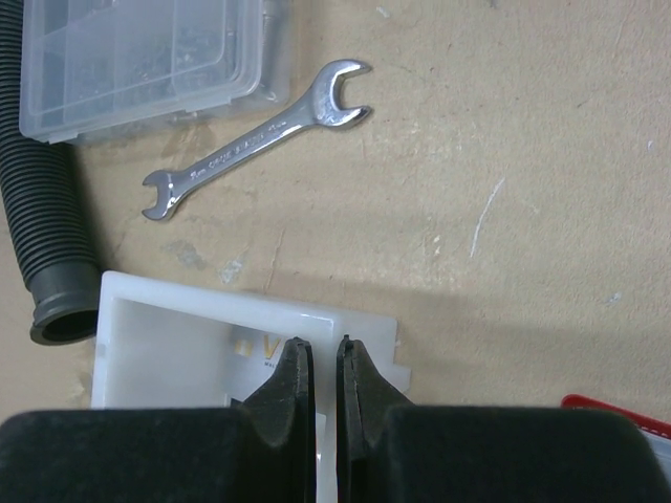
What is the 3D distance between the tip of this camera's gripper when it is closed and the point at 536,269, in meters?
0.099

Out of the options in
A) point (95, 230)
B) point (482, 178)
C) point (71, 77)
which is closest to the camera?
point (482, 178)

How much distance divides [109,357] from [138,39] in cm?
17.8

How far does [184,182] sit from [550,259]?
0.216 meters

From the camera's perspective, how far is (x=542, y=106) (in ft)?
0.620

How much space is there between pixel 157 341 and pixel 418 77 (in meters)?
0.178

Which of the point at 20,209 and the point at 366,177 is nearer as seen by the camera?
the point at 366,177

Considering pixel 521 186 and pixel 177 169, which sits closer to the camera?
pixel 521 186

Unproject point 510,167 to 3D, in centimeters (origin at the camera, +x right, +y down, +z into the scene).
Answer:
(7.4, -3.6, 19.4)

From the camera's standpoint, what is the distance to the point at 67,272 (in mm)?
291

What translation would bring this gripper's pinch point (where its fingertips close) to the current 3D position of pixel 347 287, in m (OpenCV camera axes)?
(0.008, -0.019, 0.084)

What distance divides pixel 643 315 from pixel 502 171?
0.254 feet

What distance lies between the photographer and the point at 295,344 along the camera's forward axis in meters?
0.135

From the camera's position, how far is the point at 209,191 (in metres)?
0.282

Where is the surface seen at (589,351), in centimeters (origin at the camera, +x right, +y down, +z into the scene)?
(9.9, 3.9, 17.5)

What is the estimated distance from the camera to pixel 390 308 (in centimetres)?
21.8

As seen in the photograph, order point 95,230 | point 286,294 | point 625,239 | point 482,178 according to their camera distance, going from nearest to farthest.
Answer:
point 625,239 < point 482,178 < point 286,294 < point 95,230

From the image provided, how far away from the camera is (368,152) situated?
0.228m

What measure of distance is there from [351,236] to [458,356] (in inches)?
3.04

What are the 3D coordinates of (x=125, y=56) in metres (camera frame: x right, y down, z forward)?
(-0.122, -0.113, 0.262)

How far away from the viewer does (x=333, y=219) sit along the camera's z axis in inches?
9.29

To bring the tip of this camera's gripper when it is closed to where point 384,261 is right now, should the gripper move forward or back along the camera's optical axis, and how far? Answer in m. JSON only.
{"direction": "forward", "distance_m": 0.075}

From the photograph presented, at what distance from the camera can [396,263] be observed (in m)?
0.217

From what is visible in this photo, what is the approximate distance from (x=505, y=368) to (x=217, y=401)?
0.155m

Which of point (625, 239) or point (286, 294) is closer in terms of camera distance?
point (625, 239)

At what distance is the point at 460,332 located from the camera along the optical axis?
0.656 feet

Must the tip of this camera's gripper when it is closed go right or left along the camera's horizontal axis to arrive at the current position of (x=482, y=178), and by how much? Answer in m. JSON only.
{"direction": "right", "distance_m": 0.067}
